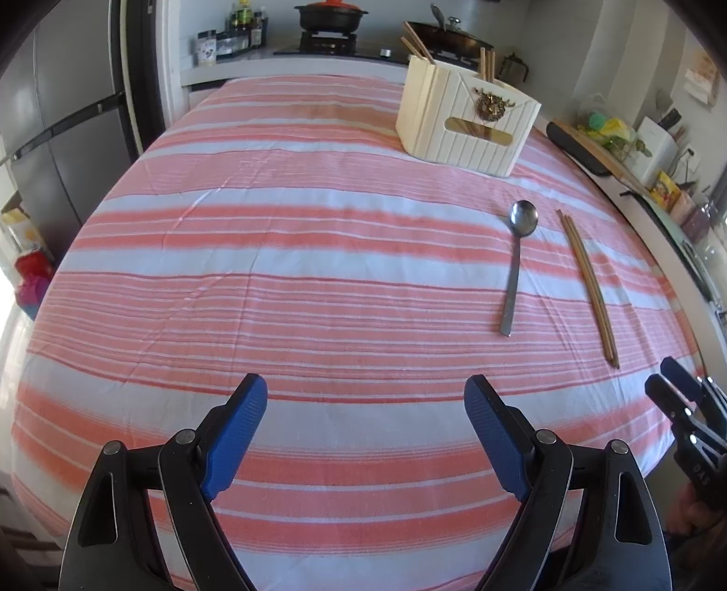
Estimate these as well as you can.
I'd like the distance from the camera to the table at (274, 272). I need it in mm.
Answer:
186 mm.
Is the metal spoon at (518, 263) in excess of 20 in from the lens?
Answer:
No.
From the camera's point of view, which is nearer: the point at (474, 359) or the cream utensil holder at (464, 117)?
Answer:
The point at (474, 359).
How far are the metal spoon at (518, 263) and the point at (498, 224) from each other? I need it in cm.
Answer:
5.6 cm.
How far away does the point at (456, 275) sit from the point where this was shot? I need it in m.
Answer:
0.211 m.
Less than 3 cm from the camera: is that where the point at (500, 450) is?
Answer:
No.
